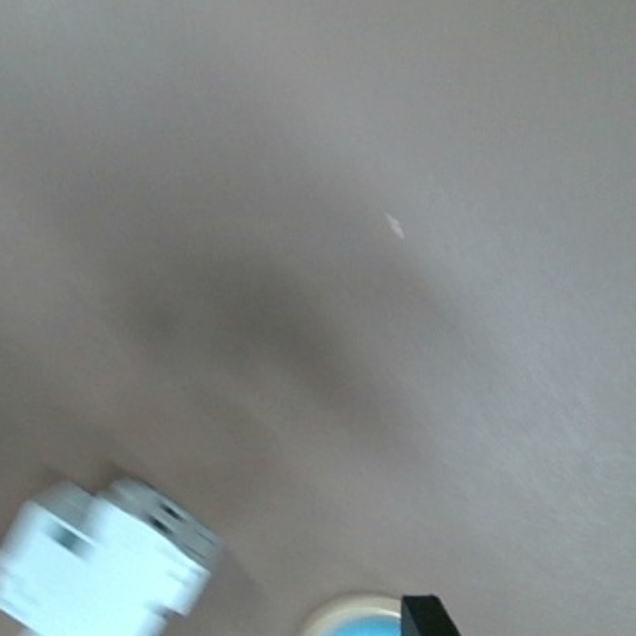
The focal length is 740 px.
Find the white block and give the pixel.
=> (98, 596)
